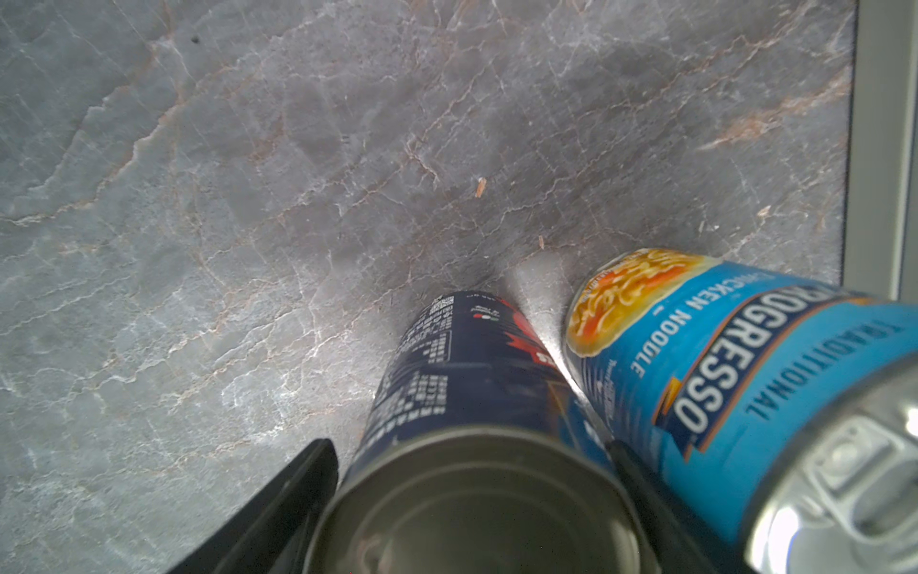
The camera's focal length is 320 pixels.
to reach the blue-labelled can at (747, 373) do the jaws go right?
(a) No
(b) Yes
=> b
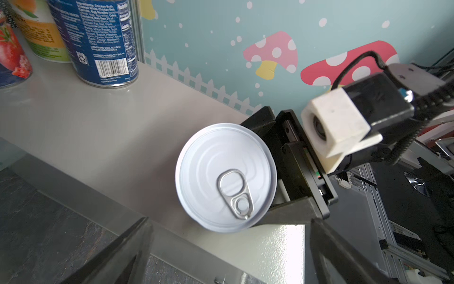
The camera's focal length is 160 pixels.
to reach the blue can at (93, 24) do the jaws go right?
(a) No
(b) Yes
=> a
